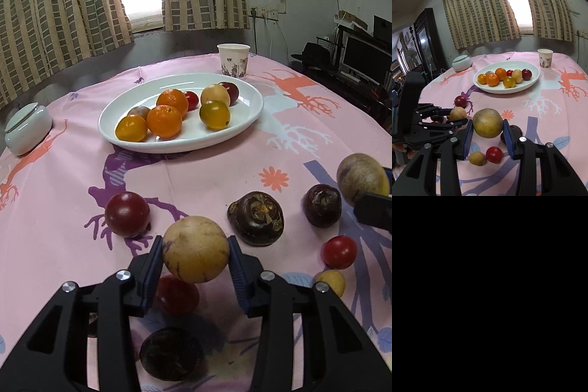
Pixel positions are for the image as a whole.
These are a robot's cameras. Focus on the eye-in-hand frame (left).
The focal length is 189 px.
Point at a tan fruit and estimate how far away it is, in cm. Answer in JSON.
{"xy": [195, 253], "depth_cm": 9.7}
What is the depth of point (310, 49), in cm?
77.0
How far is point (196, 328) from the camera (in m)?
0.11
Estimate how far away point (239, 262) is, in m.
0.09
